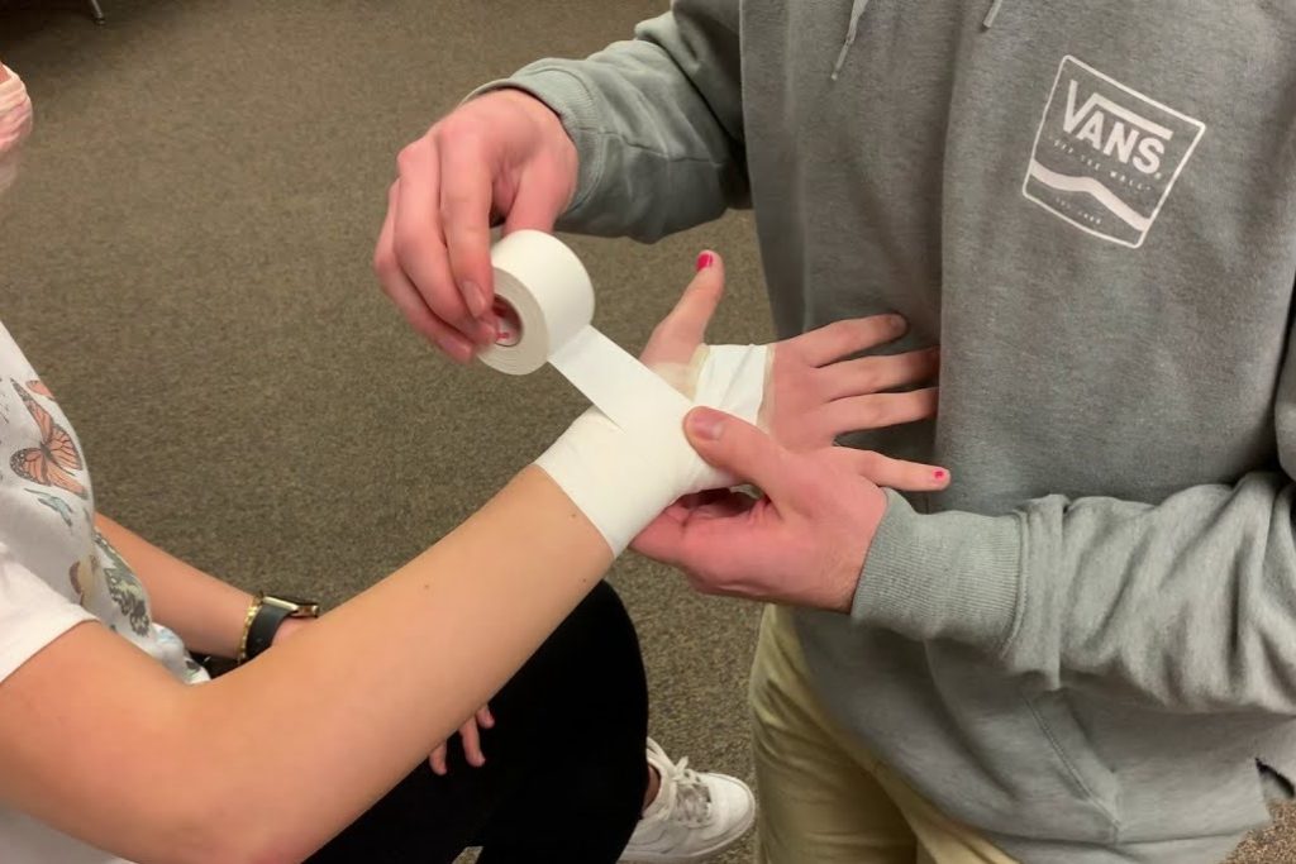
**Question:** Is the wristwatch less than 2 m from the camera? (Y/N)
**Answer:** Y.

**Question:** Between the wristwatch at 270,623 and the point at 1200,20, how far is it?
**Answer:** 0.590 m.

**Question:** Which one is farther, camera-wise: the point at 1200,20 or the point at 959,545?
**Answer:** The point at 959,545.

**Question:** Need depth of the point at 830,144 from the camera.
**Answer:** 0.740 m.

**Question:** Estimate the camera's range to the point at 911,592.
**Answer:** 0.700 m.

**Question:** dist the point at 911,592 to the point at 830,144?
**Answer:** 0.202 m.

